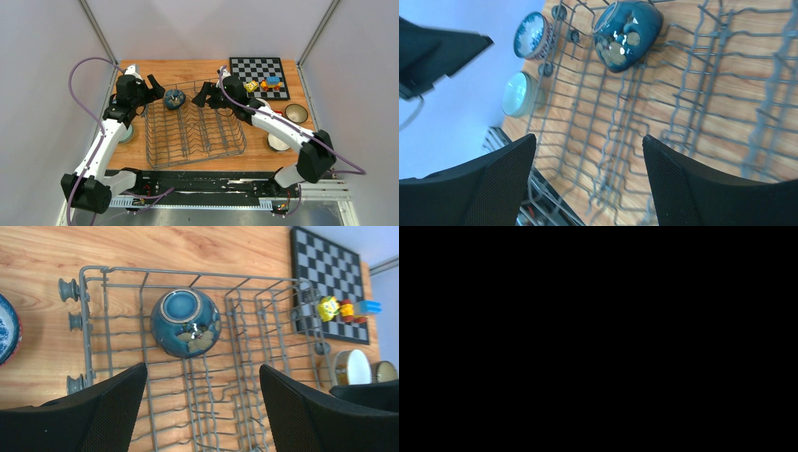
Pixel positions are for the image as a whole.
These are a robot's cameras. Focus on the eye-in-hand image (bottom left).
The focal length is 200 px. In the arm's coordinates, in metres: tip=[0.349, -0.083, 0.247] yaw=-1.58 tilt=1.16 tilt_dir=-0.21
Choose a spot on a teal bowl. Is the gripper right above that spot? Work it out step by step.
Teal bowl: pixel (185, 322)
Going straight down, the gripper lands at: (146, 379)
Gap right in the image: about 0.029 m
Gap up in the image: about 0.076 m
Image right, in the arm's axes = (cos(yaw), sin(yaw)) = (cos(-1.58), sin(-1.58)) = (-0.009, -1.000)
Image up, in the arm's axes = (-sin(yaw), cos(yaw)) = (1.000, -0.009)
Move = gap right * image right + gap up * image up = 0.029 * (-0.009, -1.000) + 0.076 * (1.000, -0.009) = (0.076, -0.030) m
Goal = tip + move = (0.349, -0.083) + (0.076, -0.030) = (0.425, -0.113) m
Distance to move = sqrt(0.076^2 + (-0.030)^2) = 0.082 m
Lined up (within 0.02 m)? 0.082 >= 0.02, so no
